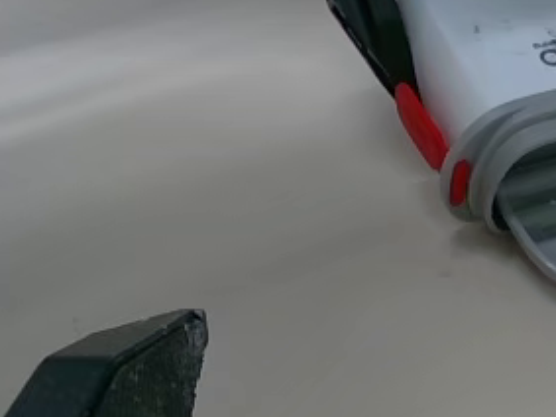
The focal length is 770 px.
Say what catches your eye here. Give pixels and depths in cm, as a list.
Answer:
- white-and-grey plastic soap case (545, 40): 18.9 cm

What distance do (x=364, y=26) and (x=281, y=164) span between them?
0.051 metres

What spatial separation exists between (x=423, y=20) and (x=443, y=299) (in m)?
0.076

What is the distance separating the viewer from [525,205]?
0.195 metres

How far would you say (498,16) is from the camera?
198 mm

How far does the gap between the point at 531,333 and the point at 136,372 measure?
0.121 m

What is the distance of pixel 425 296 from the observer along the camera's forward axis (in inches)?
7.48

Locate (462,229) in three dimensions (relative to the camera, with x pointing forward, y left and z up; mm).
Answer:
(208, -51, -6)

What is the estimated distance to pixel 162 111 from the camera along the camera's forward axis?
27.9cm

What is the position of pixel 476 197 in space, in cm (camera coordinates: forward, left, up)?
(18.7, -4.9, 0.3)

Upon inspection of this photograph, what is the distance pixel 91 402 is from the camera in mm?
70

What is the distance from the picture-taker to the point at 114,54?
0.321 meters

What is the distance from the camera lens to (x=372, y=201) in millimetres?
223

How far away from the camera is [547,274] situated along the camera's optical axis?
18.2cm

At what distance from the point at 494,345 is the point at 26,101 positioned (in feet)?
0.666
